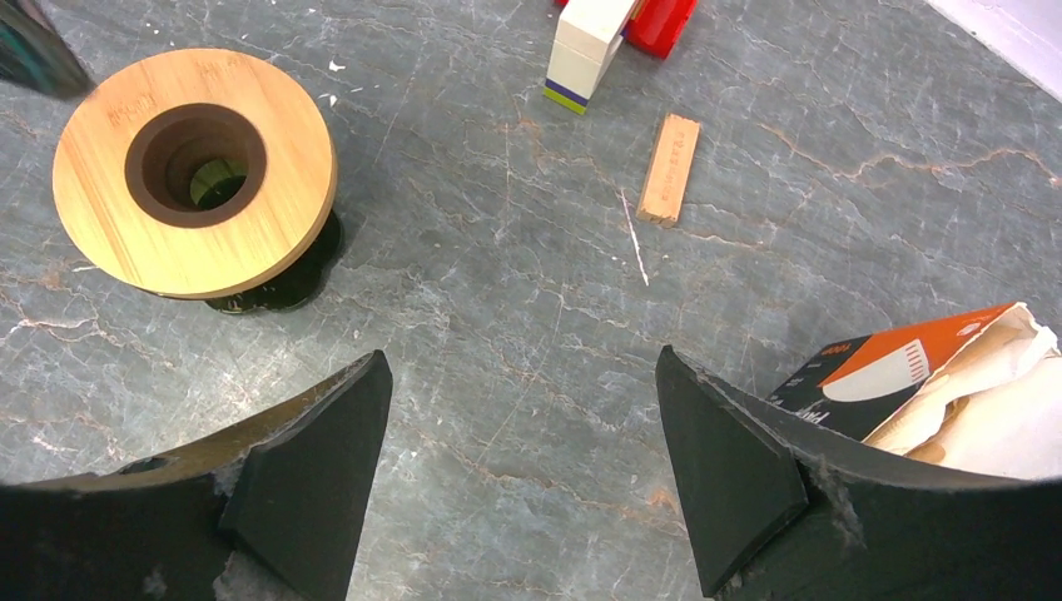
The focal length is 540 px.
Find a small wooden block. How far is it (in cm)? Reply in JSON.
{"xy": [668, 169], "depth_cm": 35.7}
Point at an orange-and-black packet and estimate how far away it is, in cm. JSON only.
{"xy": [877, 369], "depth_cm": 27.0}
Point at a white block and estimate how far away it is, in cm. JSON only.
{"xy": [589, 44], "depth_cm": 30.7}
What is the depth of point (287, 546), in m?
0.086
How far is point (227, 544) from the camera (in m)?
0.069
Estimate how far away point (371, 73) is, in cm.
36.5
